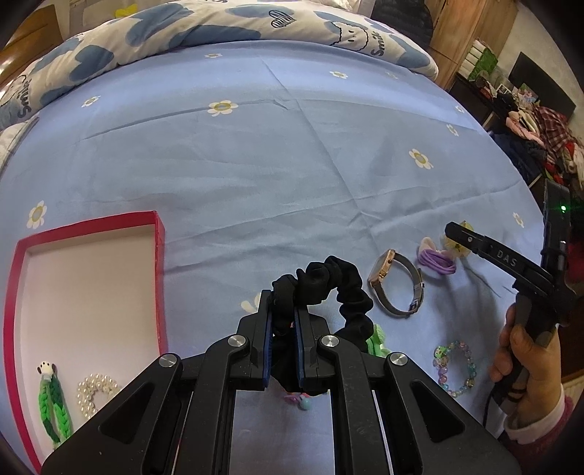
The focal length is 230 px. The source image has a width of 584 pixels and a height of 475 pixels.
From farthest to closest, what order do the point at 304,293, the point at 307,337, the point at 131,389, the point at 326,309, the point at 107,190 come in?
1. the point at 107,190
2. the point at 326,309
3. the point at 304,293
4. the point at 307,337
5. the point at 131,389

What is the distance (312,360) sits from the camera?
0.237 ft

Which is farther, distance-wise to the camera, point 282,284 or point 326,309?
point 326,309

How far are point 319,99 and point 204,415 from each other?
430 mm

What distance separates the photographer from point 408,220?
236mm

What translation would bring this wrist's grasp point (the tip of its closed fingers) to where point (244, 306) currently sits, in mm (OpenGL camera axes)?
(-29, -16, -36)

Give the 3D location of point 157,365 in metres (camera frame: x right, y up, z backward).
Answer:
(-0.044, -0.044, -0.062)

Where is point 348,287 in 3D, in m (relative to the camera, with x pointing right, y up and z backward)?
(0.040, -0.028, -0.129)

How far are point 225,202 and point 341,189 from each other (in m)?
0.126

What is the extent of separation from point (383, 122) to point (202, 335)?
421 millimetres

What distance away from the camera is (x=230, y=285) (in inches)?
6.83

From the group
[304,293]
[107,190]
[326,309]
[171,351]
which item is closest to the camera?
[304,293]

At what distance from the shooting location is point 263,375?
6.7cm

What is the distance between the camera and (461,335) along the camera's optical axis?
0.555 feet

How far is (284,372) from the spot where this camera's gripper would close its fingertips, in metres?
0.045

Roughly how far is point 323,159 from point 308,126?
7.0 centimetres

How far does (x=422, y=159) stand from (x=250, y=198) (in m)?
0.302

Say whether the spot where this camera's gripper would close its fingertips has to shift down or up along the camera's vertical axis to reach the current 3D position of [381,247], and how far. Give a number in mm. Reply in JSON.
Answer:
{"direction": "up", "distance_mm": 27}

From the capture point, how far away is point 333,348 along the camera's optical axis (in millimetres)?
74

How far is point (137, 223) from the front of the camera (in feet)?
0.568

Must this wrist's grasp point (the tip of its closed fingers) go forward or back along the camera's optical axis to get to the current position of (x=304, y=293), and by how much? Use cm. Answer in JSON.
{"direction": "back", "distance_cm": 2.3}

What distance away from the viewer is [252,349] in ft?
0.255

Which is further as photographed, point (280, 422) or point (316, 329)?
point (280, 422)

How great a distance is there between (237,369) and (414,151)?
400mm

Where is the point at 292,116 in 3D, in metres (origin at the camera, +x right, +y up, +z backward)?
(0.016, 0.183, -0.297)

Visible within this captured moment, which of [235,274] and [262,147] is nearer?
[235,274]

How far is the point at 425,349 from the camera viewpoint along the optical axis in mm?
161
